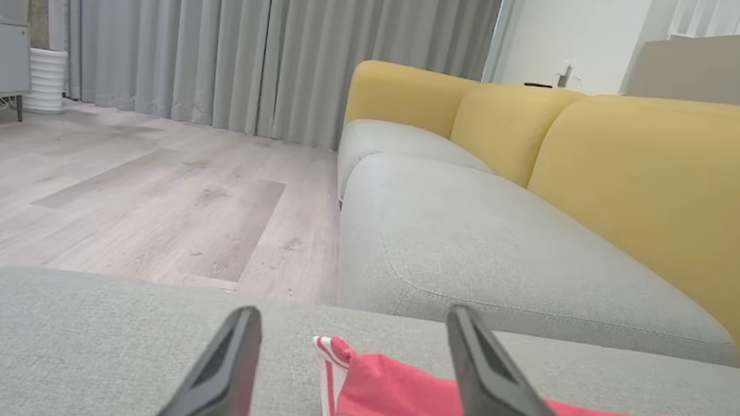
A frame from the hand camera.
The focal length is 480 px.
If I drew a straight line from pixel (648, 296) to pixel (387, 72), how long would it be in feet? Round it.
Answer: 8
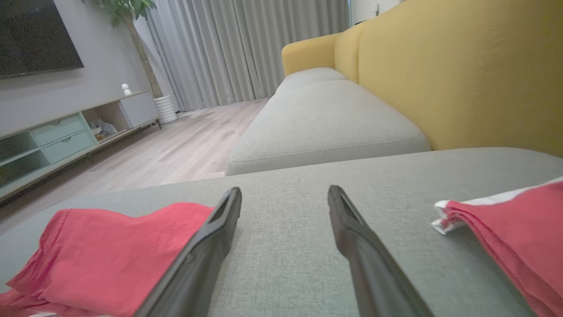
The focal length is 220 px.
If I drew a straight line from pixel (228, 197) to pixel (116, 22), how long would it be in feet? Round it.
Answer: 12
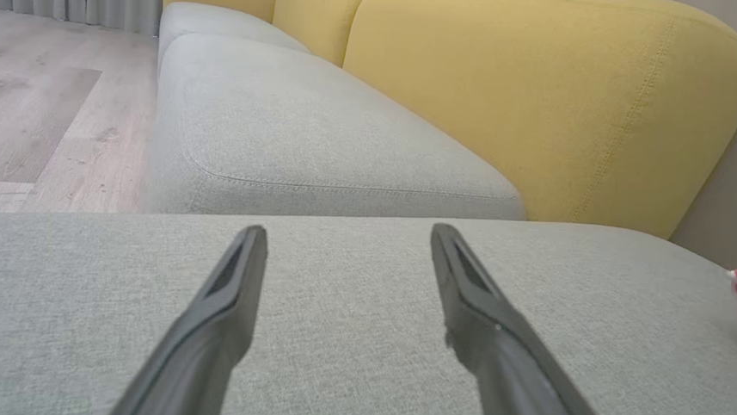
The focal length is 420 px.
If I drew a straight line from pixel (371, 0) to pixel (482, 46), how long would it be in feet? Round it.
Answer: 2
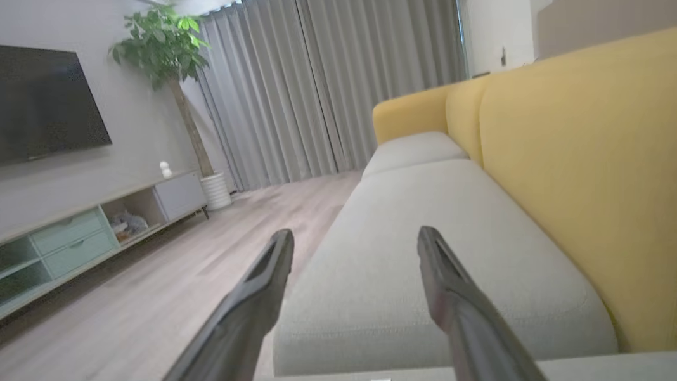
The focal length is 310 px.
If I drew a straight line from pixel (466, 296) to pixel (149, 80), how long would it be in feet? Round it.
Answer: 12
